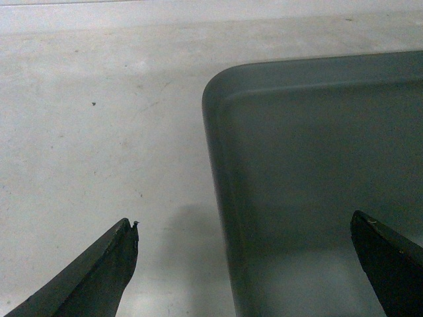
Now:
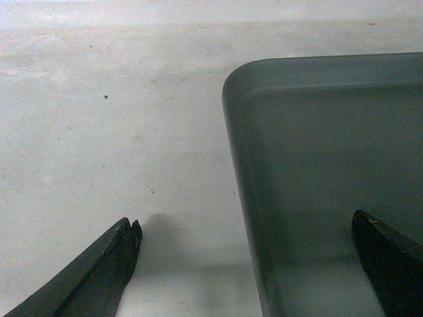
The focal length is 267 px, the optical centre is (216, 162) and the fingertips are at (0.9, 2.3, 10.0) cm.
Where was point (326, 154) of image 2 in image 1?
[305, 155]
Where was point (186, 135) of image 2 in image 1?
[171, 139]
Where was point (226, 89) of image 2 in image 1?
[205, 97]
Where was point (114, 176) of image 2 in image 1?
[105, 182]
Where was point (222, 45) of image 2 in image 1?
[204, 46]
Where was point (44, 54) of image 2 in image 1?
[31, 60]
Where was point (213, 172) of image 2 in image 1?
[196, 174]
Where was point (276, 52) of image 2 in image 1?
[257, 52]
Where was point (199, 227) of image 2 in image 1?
[184, 226]
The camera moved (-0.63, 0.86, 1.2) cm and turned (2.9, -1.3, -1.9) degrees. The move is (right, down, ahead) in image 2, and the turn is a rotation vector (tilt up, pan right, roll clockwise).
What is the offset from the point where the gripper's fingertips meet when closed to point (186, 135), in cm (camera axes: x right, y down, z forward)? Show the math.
In image 1: (171, 139)
Lens distortion: small
Without the rotation = (171, 139) rotated by (-2.9, 1.3, 1.9) degrees = (178, 151)
Shift in y = 151 - 135 = 16 px
Pixels from centre = 151 - 162 = -11 px
Depth = (focal length * move down - pixels from centre * move ahead) / shift = (267 * 0.86 - (-11) * 1.2) / 16 = (229.62 - (-13.2)) / 16 = 242.82 / 16 = 15.2 cm
Right of the camera = (x - centre x) * depth / focal length = (186 - 216) * 15.2 / 267 = -1.7 cm
Down from the camera = (y - centre y) * depth / focal length = (135 - 162) * 15.2 / 267 = -1.5 cm
Offset = (right, down, depth) - fingertips = (-1.7, -1.5, 15.2) - (0.9, 2.3, 10.0) = (-2.6, -3.8, 5.2) cm
If I closed now, would that point be between the fingertips? no
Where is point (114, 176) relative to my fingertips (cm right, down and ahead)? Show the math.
In image 1: (105, 182)
Lens distortion: small
Without the rotation = (105, 182) rotated by (-2.9, 1.3, 1.9) degrees = (111, 192)
Shift in y = 192 - 176 = 16 px
Pixels from centre = 192 - 162 = 30 px
Depth = (focal length * move down - pixels from centre * move ahead) / shift = (267 * 0.86 - 30 * 1.2) / 16 = (229.62 - 36) / 16 = 193.62 / 16 = 12.1 cm
Right of the camera = (x - centre x) * depth / focal length = (114 - 216) * 12.1 / 267 = -4.6 cm
Down from the camera = (y - centre y) * depth / focal length = (176 - 162) * 12.1 / 267 = 0.6 cm
Offset = (right, down, depth) - fingertips = (-4.6, 0.6, 12.1) - (0.9, 2.3, 10.0) = (-5.5, -1.7, 2.1) cm
If I closed now, would that point be between the fingertips? no
